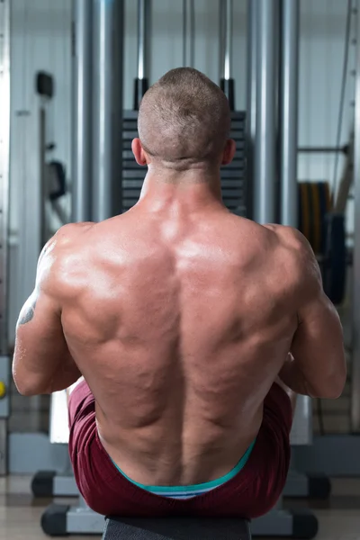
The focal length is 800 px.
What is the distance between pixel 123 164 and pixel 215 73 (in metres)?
3.10

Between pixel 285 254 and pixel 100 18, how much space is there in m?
1.41

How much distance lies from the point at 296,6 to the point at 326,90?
354cm

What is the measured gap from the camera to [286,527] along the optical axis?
2439 millimetres

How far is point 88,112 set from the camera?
2.52m

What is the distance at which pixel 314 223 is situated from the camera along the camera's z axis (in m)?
3.95

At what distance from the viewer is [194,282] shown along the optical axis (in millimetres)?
1318

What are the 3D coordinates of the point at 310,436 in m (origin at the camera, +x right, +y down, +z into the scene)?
(0.42, 0.53, 2.54)

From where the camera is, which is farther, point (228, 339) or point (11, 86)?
point (11, 86)

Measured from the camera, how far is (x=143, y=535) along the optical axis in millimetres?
1408

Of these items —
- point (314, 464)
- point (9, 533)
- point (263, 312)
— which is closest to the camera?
point (263, 312)

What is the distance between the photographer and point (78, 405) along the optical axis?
160 centimetres

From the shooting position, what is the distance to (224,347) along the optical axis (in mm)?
1340

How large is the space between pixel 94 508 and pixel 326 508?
1392 millimetres

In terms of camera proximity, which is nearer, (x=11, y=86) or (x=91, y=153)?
(x=91, y=153)

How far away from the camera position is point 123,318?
1330mm

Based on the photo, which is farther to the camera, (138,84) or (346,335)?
(346,335)

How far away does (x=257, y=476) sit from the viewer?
4.85ft

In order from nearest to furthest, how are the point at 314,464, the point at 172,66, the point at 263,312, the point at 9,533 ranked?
the point at 263,312
the point at 9,533
the point at 314,464
the point at 172,66

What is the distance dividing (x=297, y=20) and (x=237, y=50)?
106 inches

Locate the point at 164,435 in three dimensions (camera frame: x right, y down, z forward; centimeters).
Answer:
(-3, 29, 141)

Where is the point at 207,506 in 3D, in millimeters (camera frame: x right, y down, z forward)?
(51, 435, 1469)

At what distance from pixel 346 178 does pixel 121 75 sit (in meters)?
1.47
